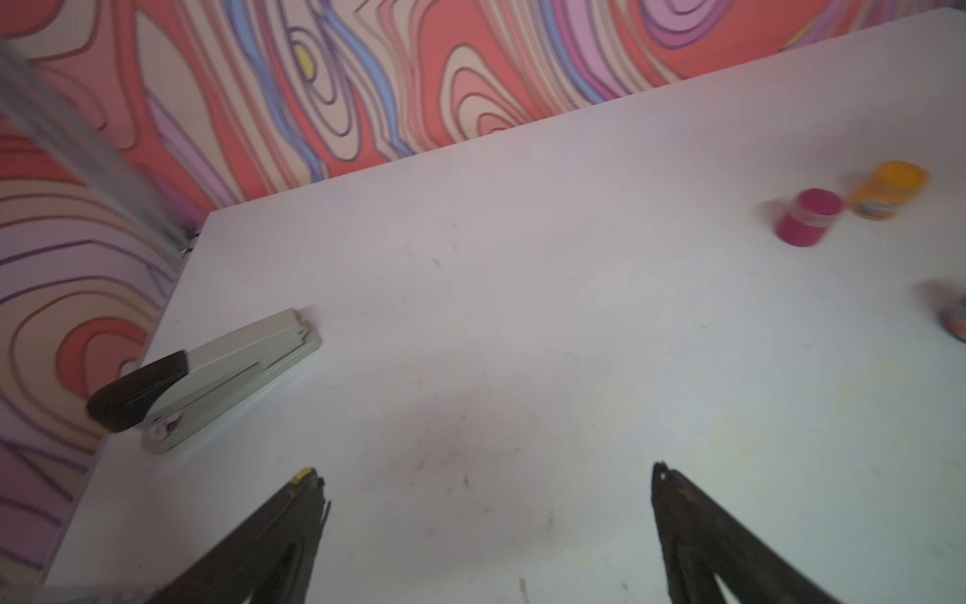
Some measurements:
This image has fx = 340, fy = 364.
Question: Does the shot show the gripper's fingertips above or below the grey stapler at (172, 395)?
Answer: Below

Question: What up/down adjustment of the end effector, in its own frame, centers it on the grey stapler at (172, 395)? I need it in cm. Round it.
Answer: 9 centimeters down

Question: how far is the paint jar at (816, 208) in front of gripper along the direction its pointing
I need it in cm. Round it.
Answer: 21 centimeters

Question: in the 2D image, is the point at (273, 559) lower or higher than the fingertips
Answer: Lower

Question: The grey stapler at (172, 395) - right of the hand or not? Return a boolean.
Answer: False

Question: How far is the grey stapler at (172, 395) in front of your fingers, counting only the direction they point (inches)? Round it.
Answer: 5 inches

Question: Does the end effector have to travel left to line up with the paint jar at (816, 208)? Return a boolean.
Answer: False

